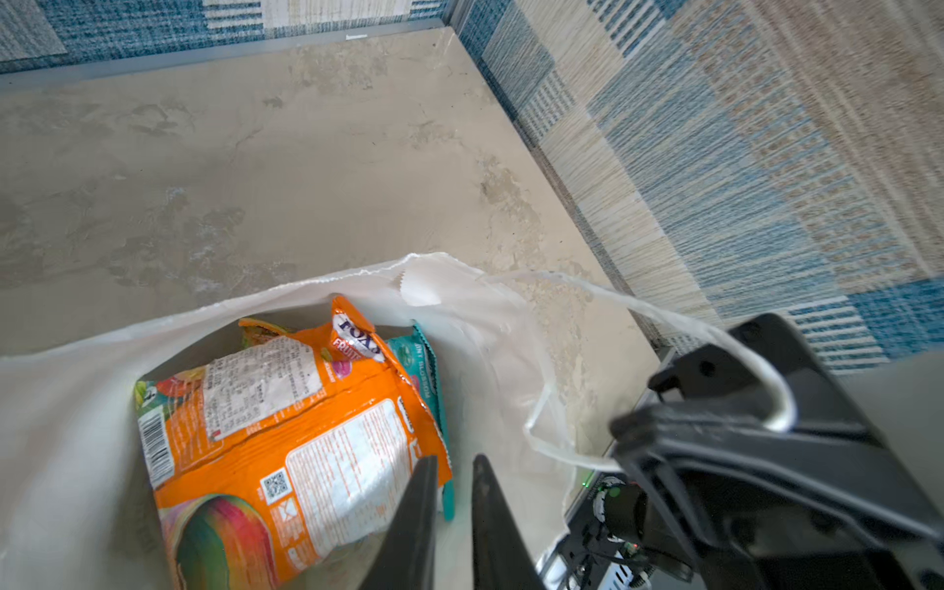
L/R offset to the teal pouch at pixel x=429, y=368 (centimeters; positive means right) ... -1.6
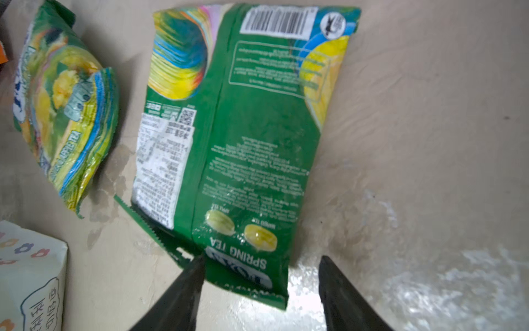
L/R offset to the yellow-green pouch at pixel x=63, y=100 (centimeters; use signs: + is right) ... -14.8
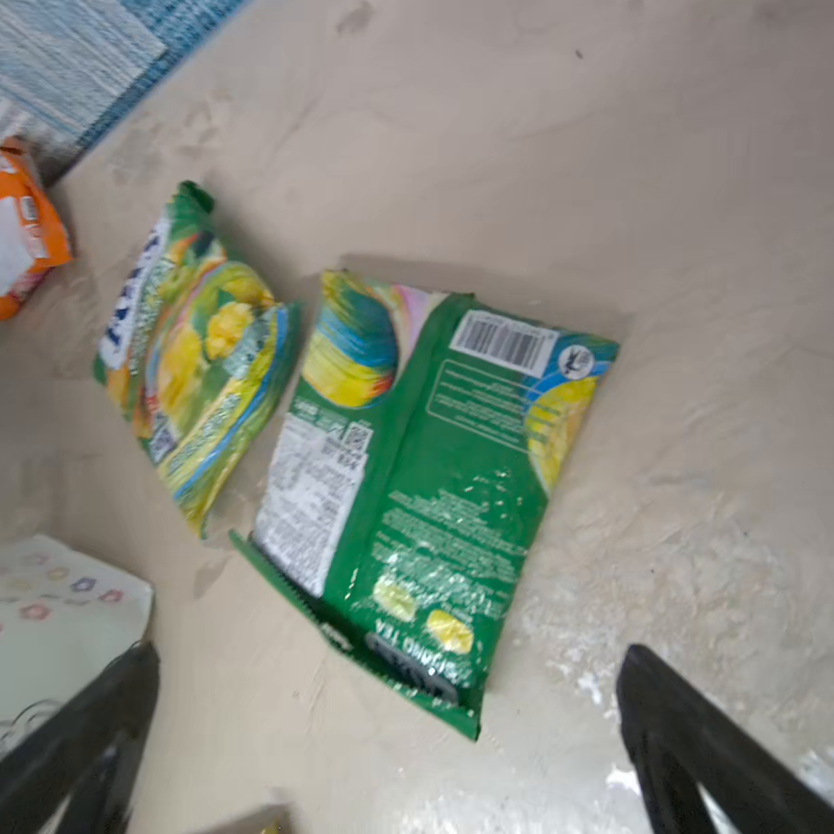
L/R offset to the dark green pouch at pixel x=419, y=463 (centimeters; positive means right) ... 1.5
